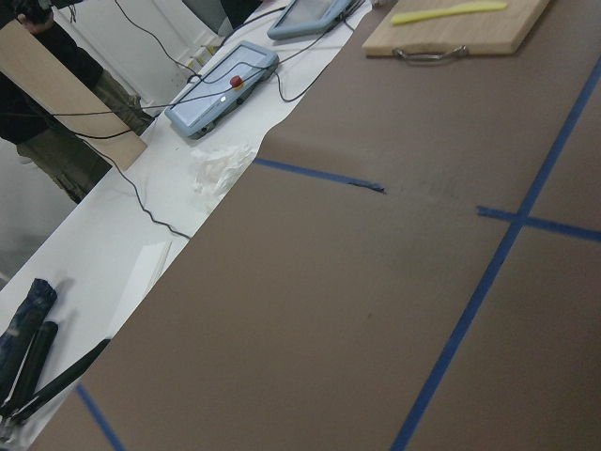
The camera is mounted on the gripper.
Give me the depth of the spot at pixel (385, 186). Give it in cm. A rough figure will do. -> Somewhere near 50 cm.
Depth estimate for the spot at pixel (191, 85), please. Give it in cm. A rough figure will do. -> The camera is 119 cm from the spot at pixel (191, 85).
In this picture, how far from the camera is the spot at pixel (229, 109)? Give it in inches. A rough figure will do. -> Roughly 41 in.
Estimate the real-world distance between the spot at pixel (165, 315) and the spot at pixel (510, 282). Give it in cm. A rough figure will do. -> Around 41 cm.
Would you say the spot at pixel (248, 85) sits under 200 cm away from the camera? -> yep
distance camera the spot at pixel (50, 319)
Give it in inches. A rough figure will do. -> Approximately 35 in.
